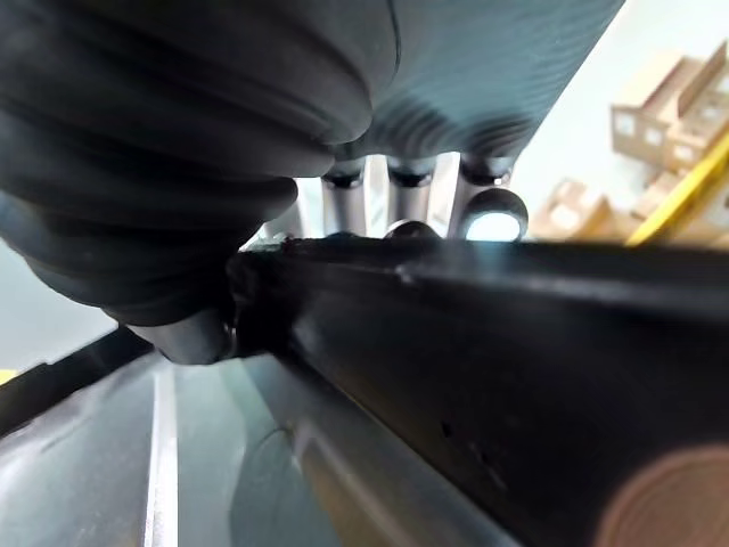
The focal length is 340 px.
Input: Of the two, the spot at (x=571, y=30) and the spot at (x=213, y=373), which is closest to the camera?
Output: The spot at (x=571, y=30).
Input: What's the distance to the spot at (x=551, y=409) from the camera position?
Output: 0.042 meters.
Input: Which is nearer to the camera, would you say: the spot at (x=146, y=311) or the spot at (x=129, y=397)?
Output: The spot at (x=146, y=311).
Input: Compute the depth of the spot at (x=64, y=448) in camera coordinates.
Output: 0.145 meters.
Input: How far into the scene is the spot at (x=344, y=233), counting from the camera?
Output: 0.132 meters.
